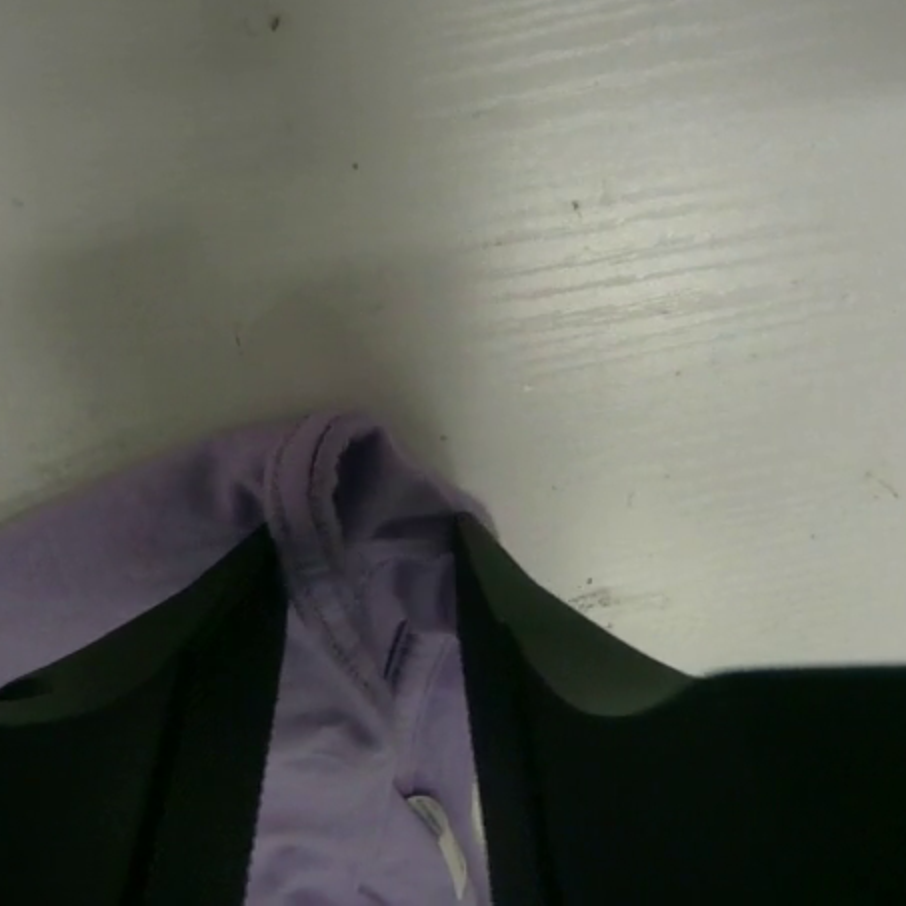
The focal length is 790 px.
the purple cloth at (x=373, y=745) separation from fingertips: 5.2 centimeters
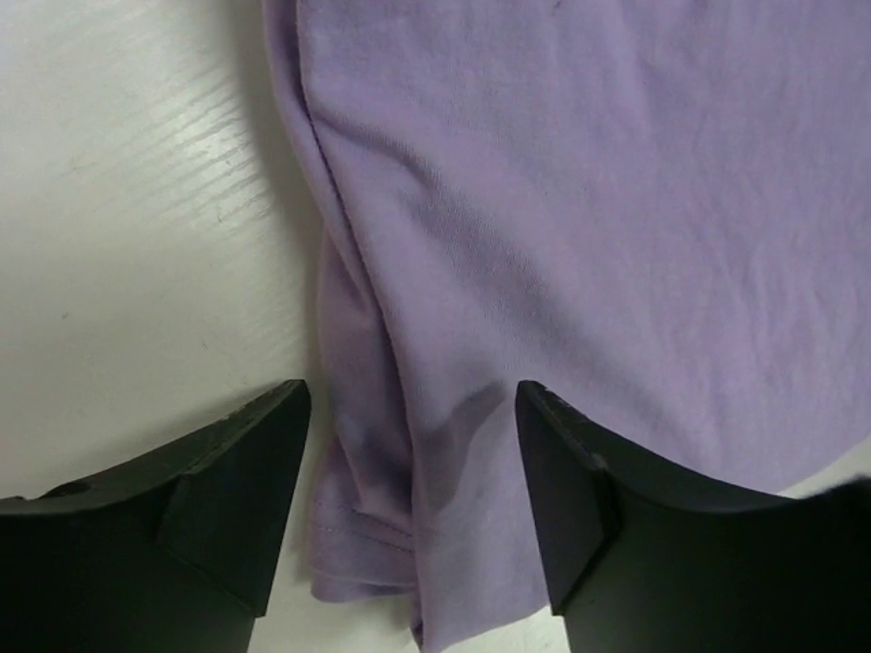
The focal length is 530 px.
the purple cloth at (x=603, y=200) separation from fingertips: 8.6 centimeters
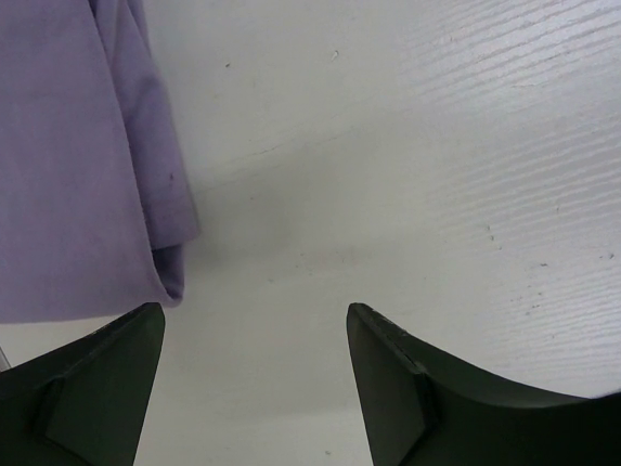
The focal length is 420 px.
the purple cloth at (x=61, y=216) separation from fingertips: 10.5 centimeters
